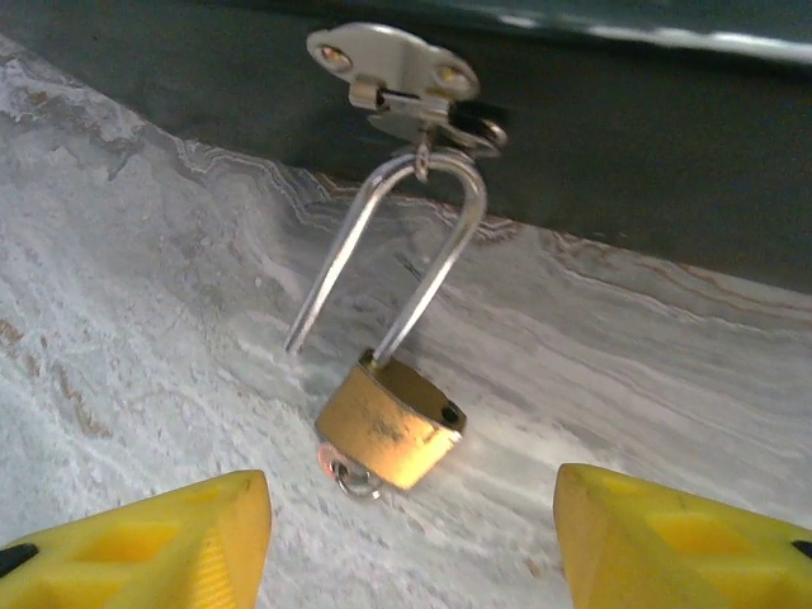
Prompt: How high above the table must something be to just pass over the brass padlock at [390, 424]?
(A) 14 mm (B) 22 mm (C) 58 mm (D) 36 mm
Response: C

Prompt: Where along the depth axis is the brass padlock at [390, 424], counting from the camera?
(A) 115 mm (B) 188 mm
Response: A

